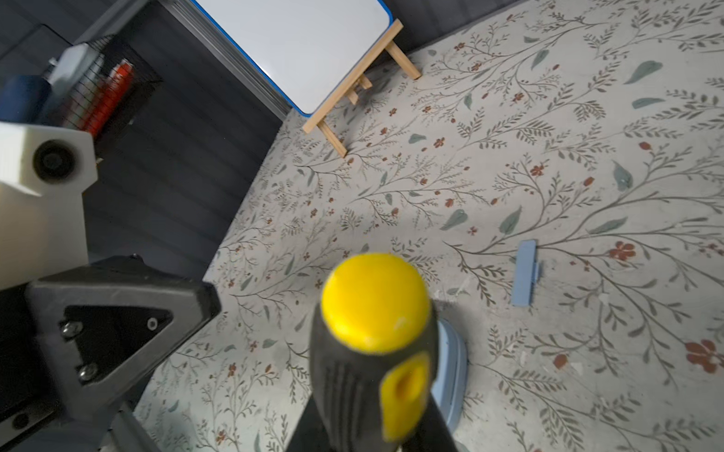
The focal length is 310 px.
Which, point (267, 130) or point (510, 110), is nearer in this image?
point (510, 110)

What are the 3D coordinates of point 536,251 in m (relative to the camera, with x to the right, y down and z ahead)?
(0.163, 0.022, 0.283)

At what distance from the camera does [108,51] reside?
1.621 ft

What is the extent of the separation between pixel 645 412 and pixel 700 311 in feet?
0.24

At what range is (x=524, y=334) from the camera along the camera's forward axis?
0.850 ft

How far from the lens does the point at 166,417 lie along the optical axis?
0.53 meters

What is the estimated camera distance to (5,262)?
144mm

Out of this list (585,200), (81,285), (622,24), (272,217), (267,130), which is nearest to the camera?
(81,285)

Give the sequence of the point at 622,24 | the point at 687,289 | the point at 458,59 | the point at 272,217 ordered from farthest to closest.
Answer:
the point at 272,217, the point at 458,59, the point at 622,24, the point at 687,289

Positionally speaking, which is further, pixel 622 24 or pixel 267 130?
pixel 267 130

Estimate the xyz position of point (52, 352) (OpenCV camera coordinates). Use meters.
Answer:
(-0.137, 0.052, 0.146)

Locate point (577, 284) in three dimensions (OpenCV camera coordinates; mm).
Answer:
(178, 44, 252)

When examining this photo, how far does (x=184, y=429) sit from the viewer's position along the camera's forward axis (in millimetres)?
486

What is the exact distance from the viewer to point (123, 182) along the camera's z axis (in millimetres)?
635

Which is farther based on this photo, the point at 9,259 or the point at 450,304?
the point at 450,304

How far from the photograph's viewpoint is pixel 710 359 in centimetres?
18.8

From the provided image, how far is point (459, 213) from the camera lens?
14.06 inches

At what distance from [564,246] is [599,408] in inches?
4.64

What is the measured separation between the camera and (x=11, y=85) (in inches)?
16.32

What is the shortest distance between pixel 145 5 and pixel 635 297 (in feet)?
2.97

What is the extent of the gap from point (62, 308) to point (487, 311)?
0.29 meters

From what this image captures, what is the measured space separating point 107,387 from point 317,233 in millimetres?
372

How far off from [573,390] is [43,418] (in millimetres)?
306
